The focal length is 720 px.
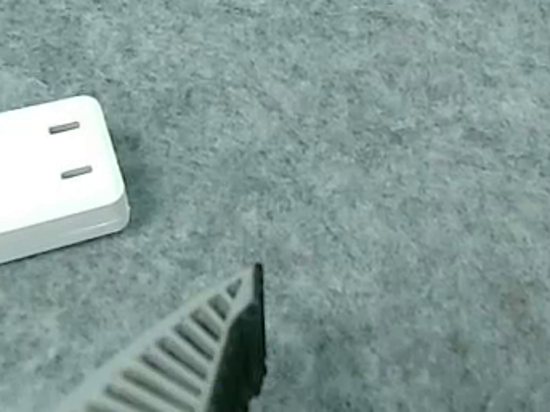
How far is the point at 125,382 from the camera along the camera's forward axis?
96 millimetres

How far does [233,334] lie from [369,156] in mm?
115

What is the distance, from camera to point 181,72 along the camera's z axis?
0.210m

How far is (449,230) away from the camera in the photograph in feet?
0.675

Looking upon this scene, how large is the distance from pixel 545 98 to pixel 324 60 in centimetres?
7.7

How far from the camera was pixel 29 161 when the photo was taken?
168mm

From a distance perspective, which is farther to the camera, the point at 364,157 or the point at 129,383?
the point at 364,157

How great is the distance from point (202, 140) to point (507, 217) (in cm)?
9.2

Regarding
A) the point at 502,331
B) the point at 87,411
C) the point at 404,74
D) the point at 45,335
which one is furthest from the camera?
the point at 404,74

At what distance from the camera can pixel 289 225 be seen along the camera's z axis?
0.197 meters

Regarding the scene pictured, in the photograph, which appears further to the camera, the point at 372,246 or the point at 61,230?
the point at 372,246

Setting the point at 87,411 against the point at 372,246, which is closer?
the point at 87,411

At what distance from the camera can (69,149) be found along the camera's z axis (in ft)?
0.560

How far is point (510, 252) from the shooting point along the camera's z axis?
0.677 ft

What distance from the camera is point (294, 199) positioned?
200 millimetres

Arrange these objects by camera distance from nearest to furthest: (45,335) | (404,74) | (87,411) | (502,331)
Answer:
(87,411) → (45,335) → (502,331) → (404,74)

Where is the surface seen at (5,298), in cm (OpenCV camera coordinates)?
(-6.2, 2.1, 17.5)

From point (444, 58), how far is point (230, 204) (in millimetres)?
91

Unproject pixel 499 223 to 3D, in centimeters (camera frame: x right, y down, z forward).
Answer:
(6.6, 0.5, 21.0)

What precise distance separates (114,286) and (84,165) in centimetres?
3.1

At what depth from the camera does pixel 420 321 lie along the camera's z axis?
0.631 feet

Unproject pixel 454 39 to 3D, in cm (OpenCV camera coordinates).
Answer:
(6.1, -5.6, 23.7)

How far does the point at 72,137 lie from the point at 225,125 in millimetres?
47
